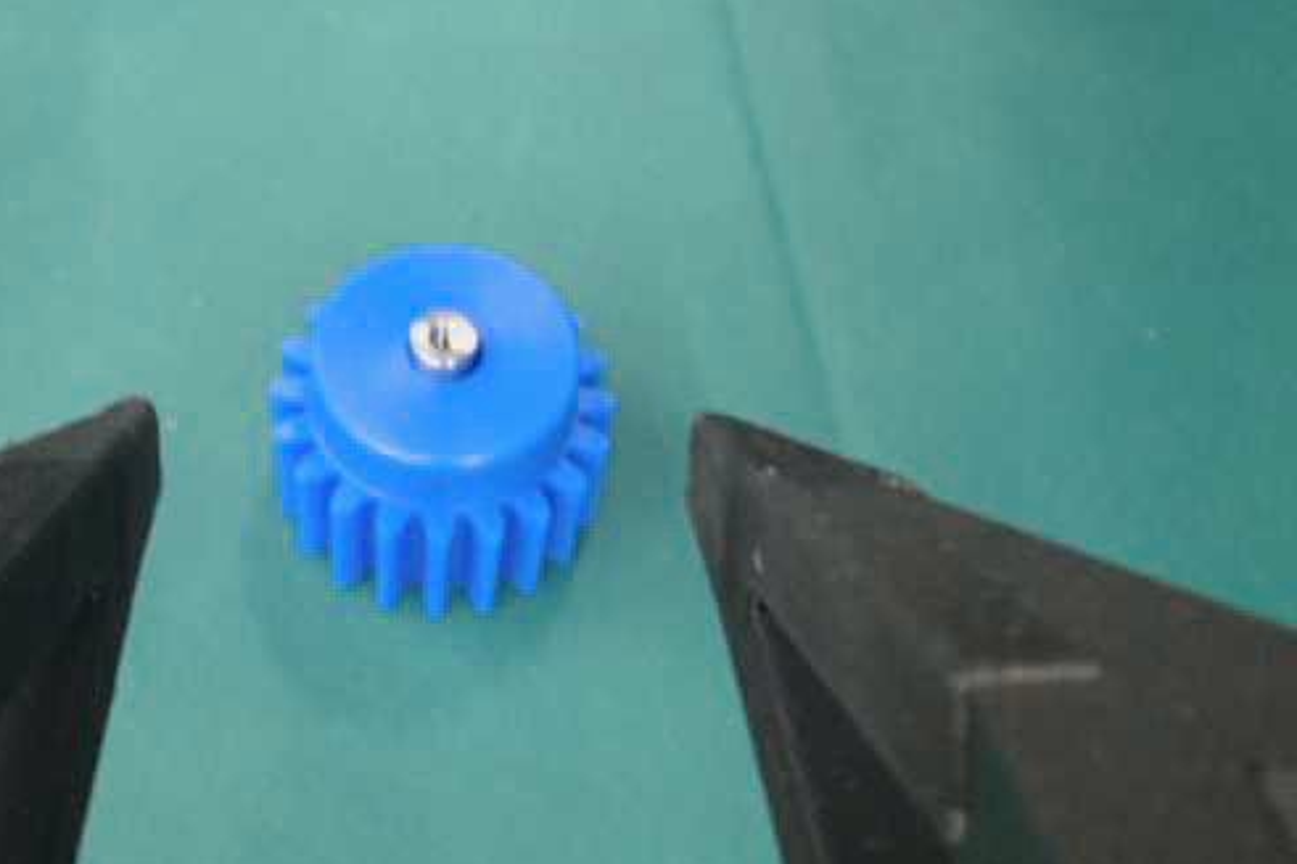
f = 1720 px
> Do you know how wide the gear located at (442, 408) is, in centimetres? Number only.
6
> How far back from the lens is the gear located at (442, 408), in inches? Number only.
12
